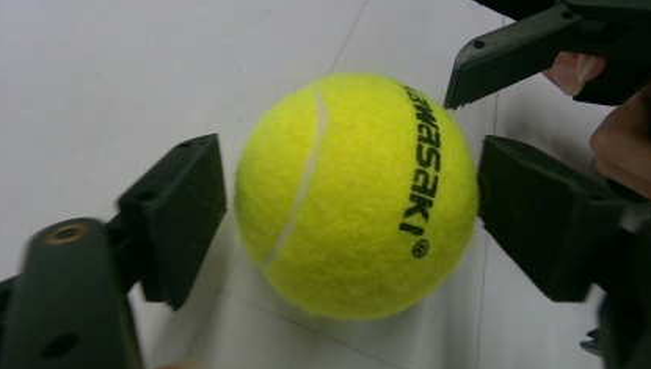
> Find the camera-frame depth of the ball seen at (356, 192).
That's 6.7cm.
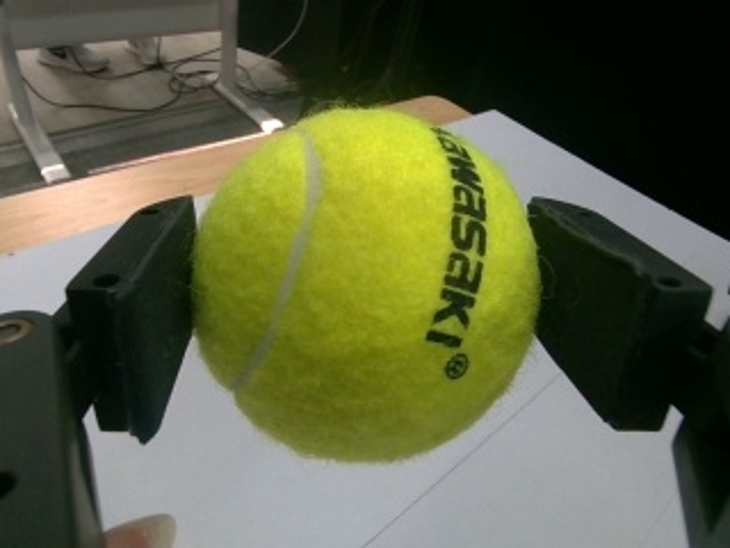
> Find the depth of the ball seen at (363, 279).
That's 6.5cm.
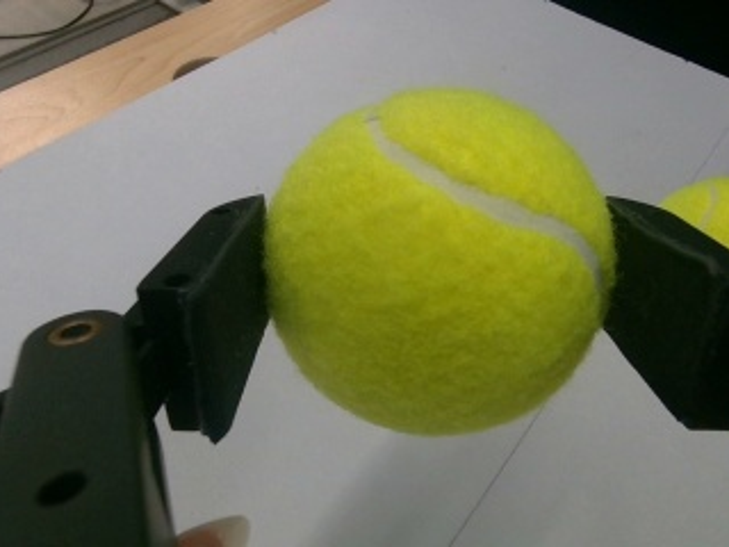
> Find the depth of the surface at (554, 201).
That's 6.6cm.
